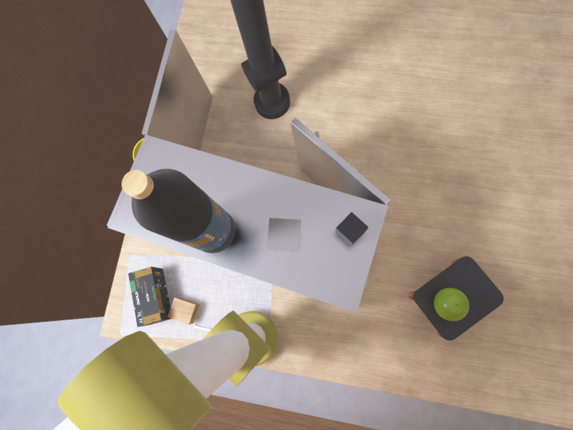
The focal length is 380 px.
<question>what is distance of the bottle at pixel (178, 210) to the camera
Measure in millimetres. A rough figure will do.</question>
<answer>476 millimeters</answer>
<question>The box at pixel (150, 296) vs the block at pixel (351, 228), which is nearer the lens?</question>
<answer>the block</answer>
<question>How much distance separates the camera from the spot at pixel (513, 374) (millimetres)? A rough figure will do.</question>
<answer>882 millimeters</answer>
